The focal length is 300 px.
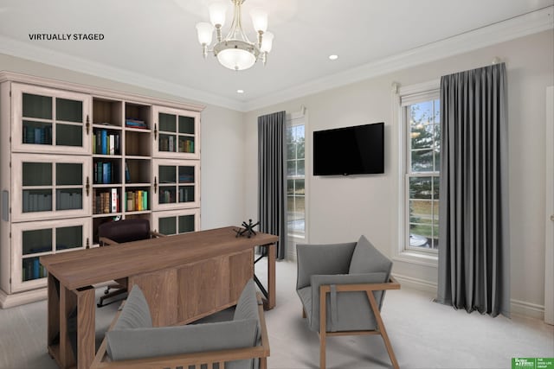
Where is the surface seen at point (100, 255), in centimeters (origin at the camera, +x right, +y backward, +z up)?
(-134, -228, -54)

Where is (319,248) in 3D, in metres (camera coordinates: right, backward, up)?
(0.37, -2.62, -0.56)

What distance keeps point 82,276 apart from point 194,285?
33.0 inches

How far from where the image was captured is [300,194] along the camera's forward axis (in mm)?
4797

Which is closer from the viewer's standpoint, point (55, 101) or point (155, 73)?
point (55, 101)

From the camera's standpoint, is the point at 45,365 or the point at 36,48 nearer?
the point at 45,365

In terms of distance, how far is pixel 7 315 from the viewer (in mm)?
2746

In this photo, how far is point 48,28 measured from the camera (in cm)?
286

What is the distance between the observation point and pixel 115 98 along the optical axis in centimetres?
361

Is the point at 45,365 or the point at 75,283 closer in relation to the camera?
the point at 75,283

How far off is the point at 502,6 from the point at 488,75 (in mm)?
575

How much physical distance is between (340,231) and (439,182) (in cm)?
139

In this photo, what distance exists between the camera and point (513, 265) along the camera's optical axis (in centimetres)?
282

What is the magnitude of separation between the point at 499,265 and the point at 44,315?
4230 mm

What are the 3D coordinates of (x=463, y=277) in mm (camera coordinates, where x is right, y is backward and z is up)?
(1858, -2992, -931)

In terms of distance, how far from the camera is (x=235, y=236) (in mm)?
2980

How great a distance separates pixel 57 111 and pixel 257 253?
3539 mm

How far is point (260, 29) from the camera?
2.10 metres

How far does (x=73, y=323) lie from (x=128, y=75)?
3.15 meters

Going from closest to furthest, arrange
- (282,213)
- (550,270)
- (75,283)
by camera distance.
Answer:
(75,283), (550,270), (282,213)

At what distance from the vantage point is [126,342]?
1.08m

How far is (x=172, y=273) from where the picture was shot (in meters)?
2.28

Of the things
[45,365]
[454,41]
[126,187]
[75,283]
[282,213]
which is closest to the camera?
[75,283]
